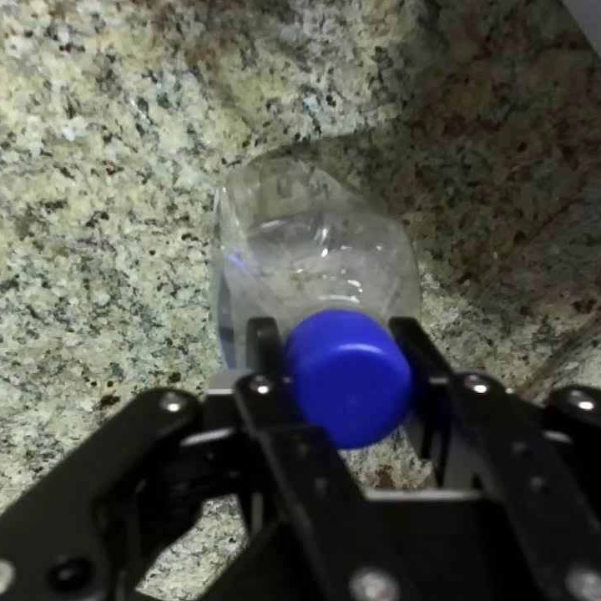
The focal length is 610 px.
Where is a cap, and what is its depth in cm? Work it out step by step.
Position in the image: (351, 375)
Opposite edges: (305, 319), (390, 432)
Apparent size = sqrt((390 - 305)^2 + (432 - 319)^2) = 141 px
True size ≈ 3.4 cm
Depth = focal length * true size / apparent size = 610 * 3.4 / 141 = 14.7 cm
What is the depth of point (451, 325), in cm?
40.4
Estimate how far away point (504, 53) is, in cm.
33.1
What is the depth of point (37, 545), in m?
0.084
